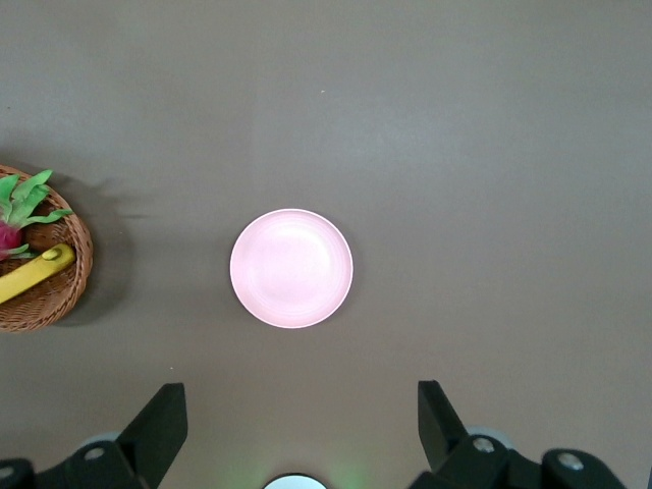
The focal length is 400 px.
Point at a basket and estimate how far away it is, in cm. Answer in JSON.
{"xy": [48, 301], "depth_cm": 62.5}
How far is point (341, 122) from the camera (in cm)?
62.2
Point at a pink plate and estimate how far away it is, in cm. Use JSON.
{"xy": [290, 257], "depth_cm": 64.5}
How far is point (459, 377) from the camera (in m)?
0.693
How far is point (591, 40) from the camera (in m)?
0.613
